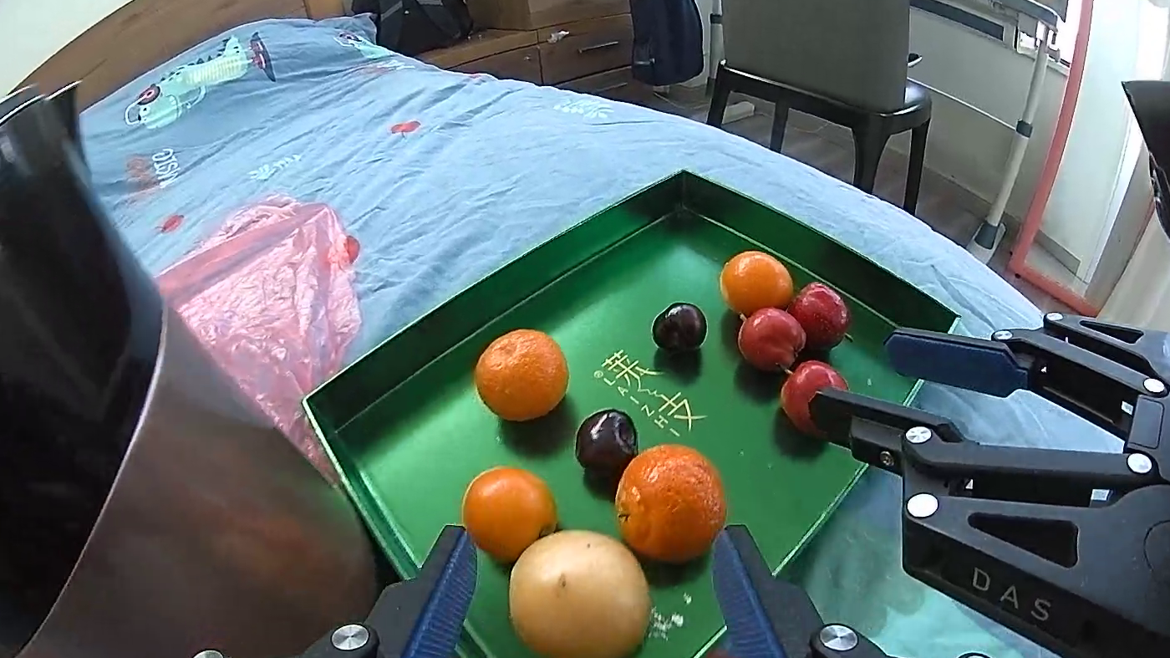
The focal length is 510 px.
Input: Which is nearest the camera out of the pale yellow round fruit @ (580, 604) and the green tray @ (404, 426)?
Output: The pale yellow round fruit.
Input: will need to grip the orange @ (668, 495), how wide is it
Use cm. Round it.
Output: Around 4 cm.
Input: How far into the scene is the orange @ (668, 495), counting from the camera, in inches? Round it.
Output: Around 7 in.
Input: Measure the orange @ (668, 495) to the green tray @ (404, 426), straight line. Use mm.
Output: Around 150 mm.
